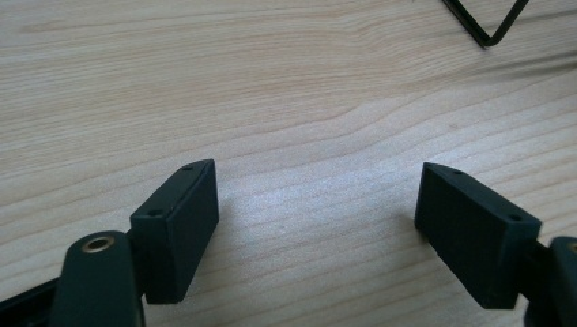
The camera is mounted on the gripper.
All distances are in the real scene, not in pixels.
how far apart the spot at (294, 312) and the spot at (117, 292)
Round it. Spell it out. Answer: Six centimetres
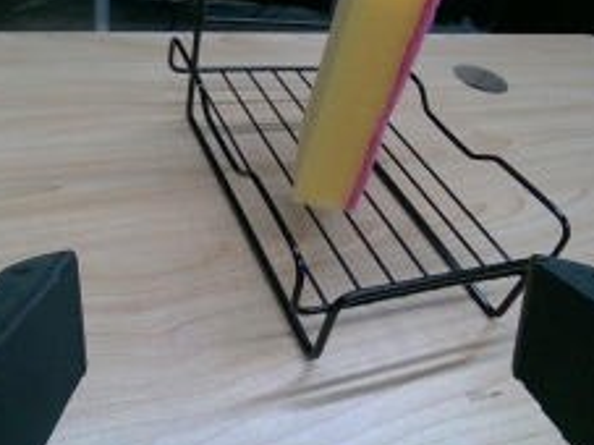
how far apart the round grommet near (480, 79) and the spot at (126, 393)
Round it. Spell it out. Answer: Forty-two centimetres
